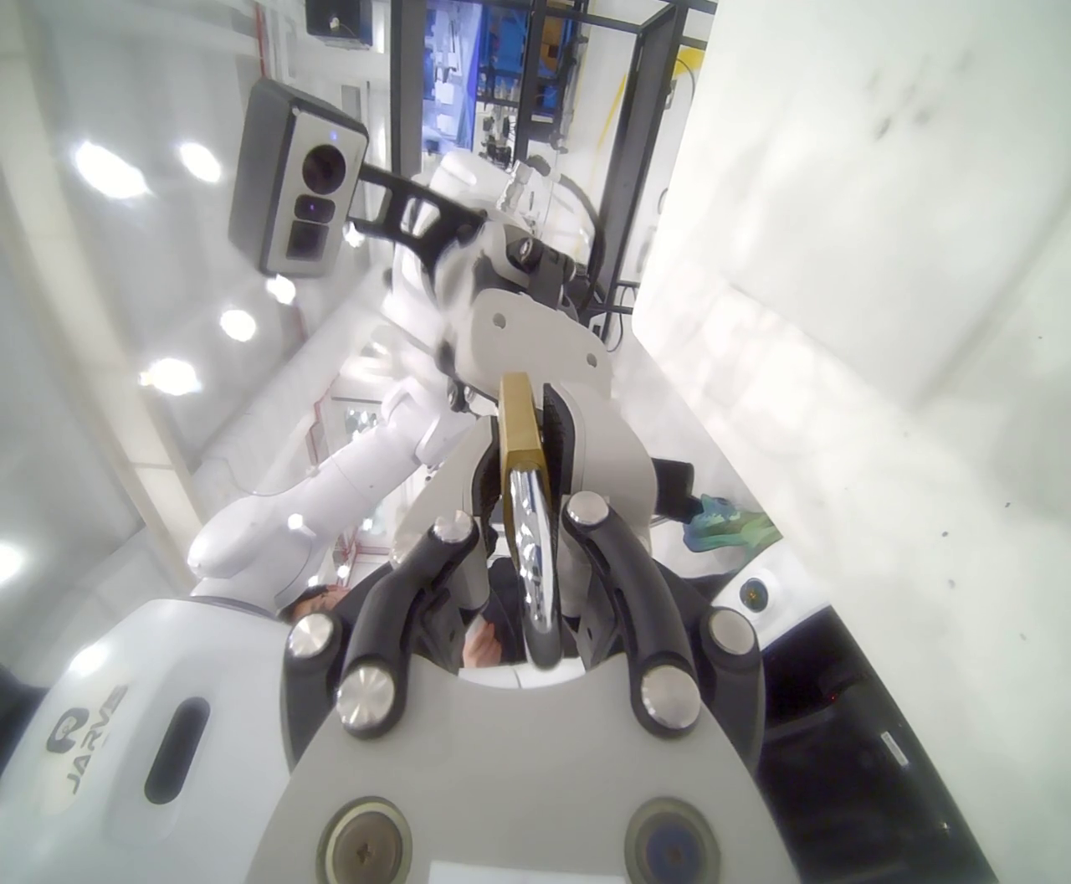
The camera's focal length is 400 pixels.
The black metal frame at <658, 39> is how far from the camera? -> I'd estimate 1035 mm.
